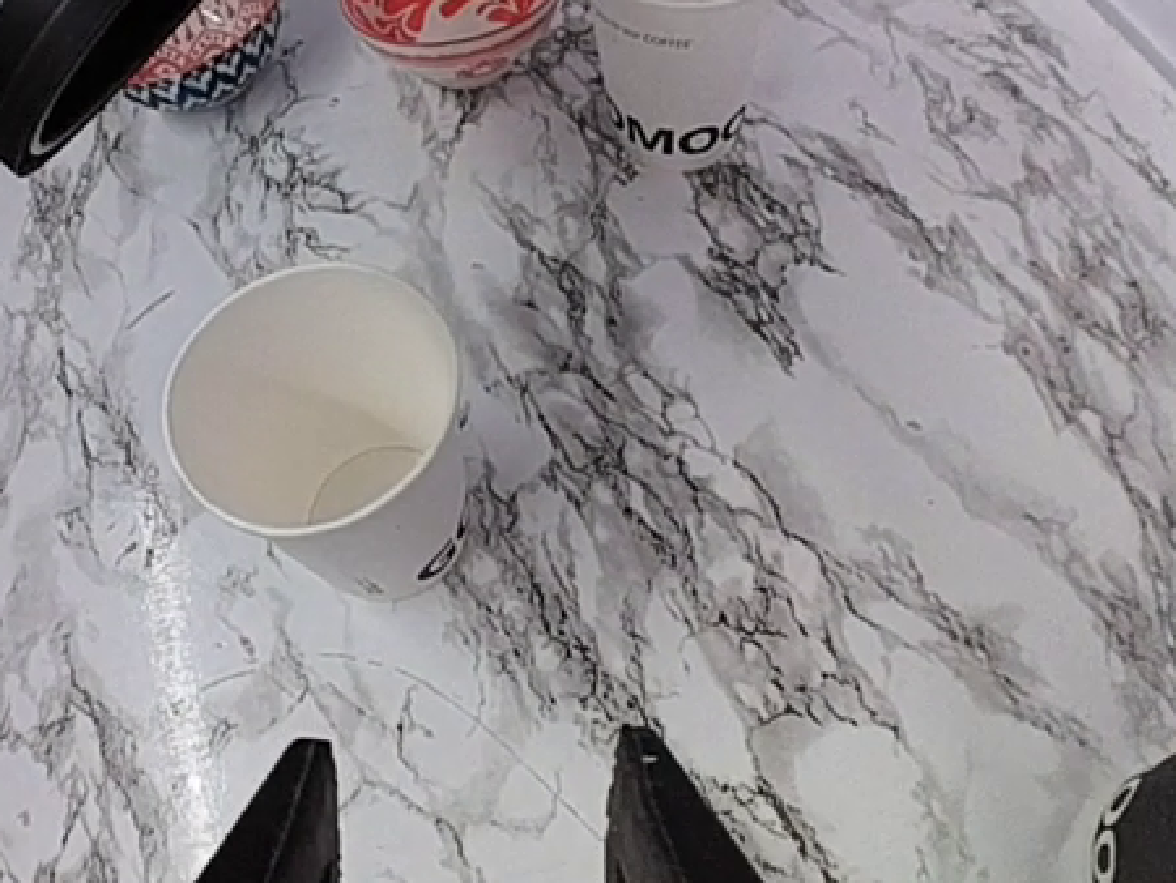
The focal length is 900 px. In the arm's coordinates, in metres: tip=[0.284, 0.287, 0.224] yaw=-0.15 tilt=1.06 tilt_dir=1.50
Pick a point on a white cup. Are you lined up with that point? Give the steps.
White cup: at (312, 401)
Spot straight below the gripper: (554, 835)
Offset right in the image ≈ -0.076 m
Offset up in the image ≈ 0.145 m
Image right, in the arm's axes = (cos(yaw), sin(yaw)) = (cos(-0.15), sin(-0.15)) = (0.989, -0.149)
Image up, in the arm's axes = (-sin(yaw), cos(yaw)) = (0.149, 0.989)
Move = offset right * image right + offset up * image up = -0.076 * (0.989, -0.149) + 0.145 * (0.149, 0.989) = (-0.054, 0.155) m
New position = tip + move = (0.284, 0.287) + (-0.054, 0.155) = (0.230, 0.442) m
Distance to move = sqrt((-0.054)^2 + 0.155^2) = 0.164 m
Lined up (within 0.02 m)? 0.164 >= 0.02, so no
